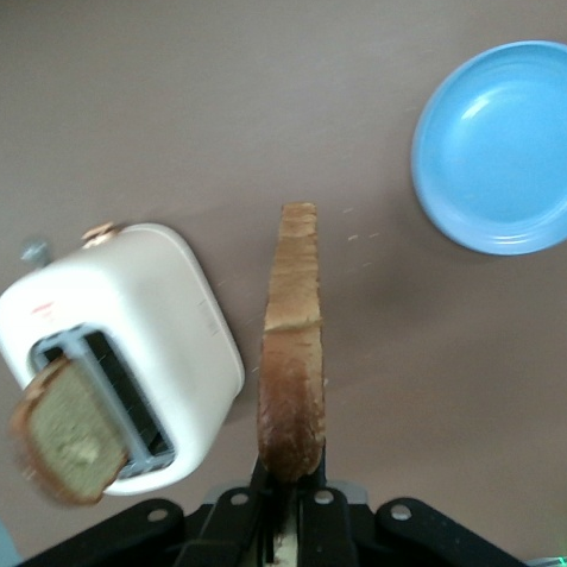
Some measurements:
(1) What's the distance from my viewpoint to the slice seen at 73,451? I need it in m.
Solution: ~0.359 m
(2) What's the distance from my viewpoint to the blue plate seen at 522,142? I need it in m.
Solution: ~0.455 m
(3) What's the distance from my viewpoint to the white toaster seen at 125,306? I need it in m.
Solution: ~0.371 m
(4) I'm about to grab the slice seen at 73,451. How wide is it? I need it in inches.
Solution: ~3.3 in
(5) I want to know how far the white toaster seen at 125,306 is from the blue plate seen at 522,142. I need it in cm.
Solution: ~40.1 cm
